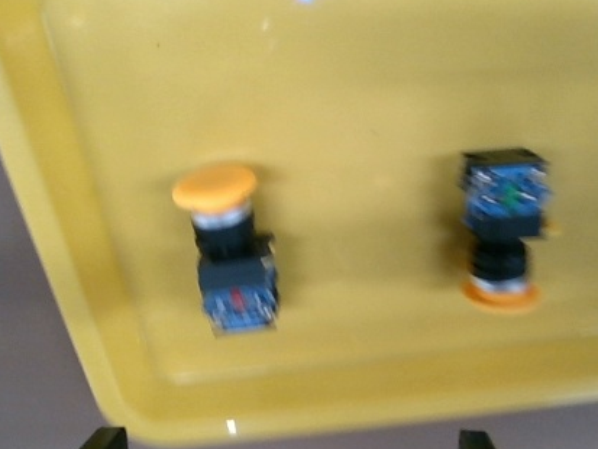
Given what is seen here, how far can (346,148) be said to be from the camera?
0.28m

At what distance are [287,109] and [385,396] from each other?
16.6 cm

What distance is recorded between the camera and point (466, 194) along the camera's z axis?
266 mm

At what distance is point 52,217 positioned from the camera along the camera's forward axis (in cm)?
26.6

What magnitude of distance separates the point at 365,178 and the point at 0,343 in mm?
231

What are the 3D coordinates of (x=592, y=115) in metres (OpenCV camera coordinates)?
(0.144, -0.054, 0.265)

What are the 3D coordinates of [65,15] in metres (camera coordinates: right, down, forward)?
(-0.103, -0.093, 0.257)

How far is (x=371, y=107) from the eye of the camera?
26.9 cm

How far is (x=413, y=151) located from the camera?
27.7 cm

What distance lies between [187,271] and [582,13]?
9.17 inches

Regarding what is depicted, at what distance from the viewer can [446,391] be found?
307mm

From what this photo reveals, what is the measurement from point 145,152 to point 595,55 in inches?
8.68

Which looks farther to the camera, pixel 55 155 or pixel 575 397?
pixel 575 397

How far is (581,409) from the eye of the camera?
33.9cm

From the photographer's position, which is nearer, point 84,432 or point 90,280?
point 90,280

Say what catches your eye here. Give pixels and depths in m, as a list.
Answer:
- yellow tray (361, 77): 0.263 m

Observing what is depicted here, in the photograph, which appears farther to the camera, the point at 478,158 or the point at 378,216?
the point at 378,216

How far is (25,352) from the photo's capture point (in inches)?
13.18
